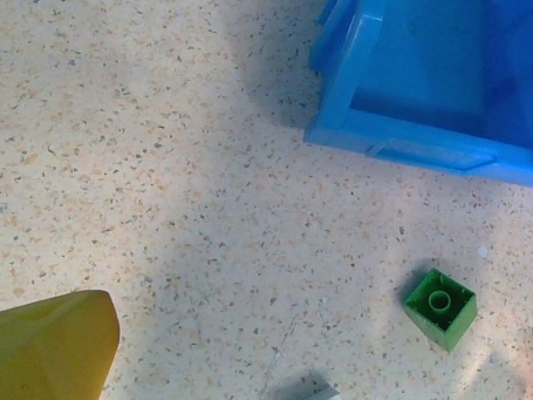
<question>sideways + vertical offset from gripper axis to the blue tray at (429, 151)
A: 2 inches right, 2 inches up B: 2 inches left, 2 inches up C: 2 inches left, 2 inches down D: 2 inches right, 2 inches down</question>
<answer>D</answer>
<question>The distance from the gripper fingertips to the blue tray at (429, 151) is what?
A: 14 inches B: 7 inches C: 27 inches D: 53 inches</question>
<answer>B</answer>
